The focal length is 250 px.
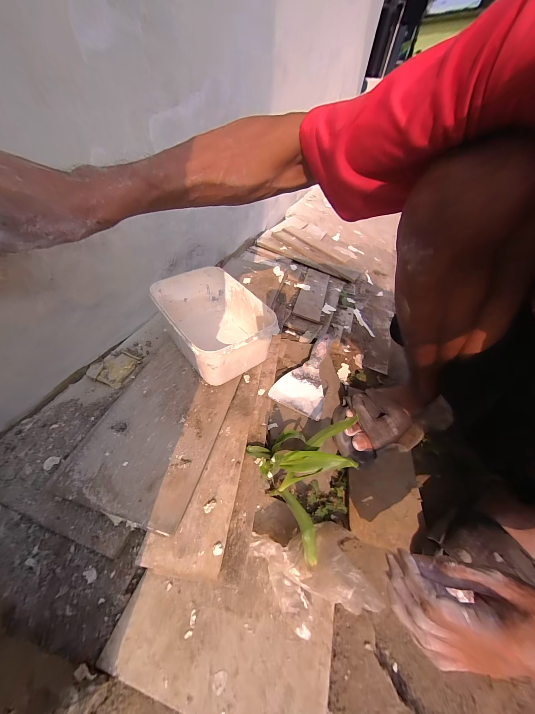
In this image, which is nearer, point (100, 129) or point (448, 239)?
point (448, 239)

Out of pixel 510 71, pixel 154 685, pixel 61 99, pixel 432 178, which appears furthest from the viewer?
pixel 61 99

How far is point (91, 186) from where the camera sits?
0.207m

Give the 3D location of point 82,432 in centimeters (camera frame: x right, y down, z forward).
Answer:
(-25.6, 10.4, 34.2)

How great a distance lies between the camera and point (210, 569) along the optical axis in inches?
10.30

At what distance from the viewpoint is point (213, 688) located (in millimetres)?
241

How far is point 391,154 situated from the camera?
0.704ft

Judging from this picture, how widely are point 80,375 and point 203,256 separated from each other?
0.386 metres

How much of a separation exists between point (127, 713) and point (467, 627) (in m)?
0.311

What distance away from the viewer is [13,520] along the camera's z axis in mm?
278

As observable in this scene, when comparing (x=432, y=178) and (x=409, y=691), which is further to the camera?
(x=409, y=691)

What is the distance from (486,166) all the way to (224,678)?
50.3 centimetres

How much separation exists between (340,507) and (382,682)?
172 mm

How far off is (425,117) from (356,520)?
0.473m

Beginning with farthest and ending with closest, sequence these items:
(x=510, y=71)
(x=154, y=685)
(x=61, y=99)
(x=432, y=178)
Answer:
(x=61, y=99) → (x=154, y=685) → (x=432, y=178) → (x=510, y=71)

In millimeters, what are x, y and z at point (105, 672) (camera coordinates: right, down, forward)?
(-150, 293, 230)

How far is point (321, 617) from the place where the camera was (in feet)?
0.975

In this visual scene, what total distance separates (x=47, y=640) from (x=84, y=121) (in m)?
0.556

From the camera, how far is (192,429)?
0.337 metres

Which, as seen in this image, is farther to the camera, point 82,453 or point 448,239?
point 82,453

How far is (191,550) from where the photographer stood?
270 millimetres

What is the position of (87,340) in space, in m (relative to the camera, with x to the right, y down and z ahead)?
(-0.284, -0.025, 0.390)

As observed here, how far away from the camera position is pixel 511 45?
14.5 cm
